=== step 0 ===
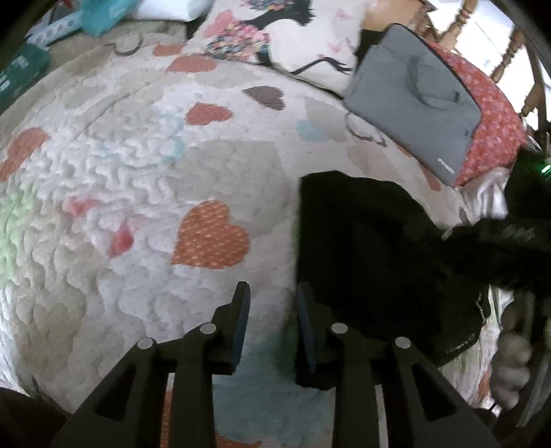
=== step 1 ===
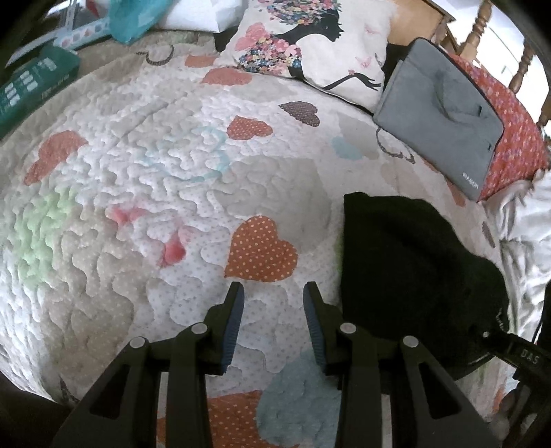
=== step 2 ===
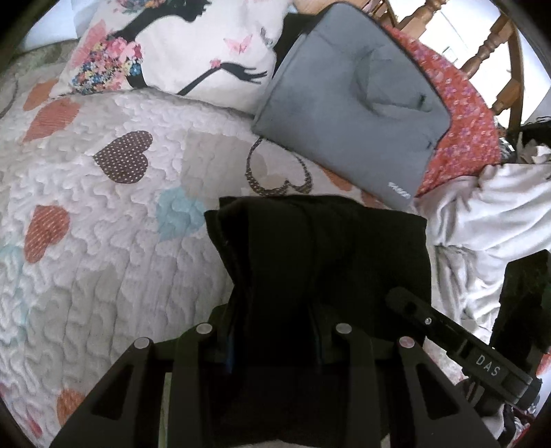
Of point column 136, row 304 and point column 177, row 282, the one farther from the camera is point column 177, row 282.
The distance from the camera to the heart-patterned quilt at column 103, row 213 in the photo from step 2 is 5.8 inches.
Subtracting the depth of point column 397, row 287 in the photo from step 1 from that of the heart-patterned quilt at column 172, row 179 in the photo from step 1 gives 1.0 inches.
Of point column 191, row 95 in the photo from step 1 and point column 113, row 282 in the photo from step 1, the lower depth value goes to point column 113, row 282 in the photo from step 1.
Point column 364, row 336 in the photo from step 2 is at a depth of 2.8 inches.
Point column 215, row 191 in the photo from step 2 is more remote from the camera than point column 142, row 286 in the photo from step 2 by 2.9 inches.
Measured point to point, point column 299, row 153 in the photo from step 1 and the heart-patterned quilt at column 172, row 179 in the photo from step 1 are 5.9 inches apart.
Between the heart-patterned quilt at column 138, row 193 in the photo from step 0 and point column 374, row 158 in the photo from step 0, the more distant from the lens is point column 374, row 158 in the photo from step 0.
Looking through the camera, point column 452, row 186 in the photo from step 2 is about 17.5 inches away.
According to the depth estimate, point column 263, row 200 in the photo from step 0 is 7.2 inches from the camera.
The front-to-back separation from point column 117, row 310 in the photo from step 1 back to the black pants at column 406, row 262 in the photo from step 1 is 2.4 inches.
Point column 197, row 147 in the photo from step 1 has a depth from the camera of 7.9 inches.
